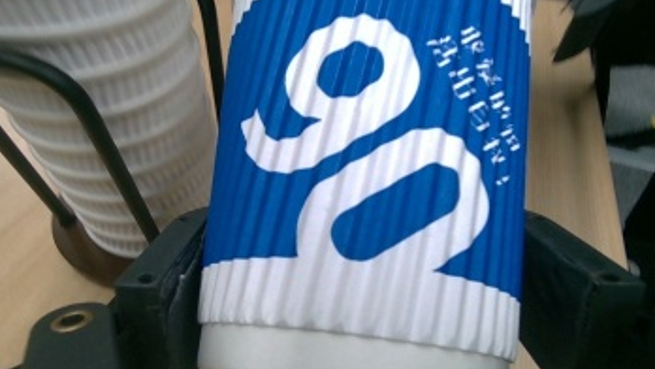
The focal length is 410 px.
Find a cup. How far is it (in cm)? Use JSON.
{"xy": [367, 181], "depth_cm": 6.1}
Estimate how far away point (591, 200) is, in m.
0.256
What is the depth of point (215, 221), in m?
0.071
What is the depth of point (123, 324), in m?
0.067
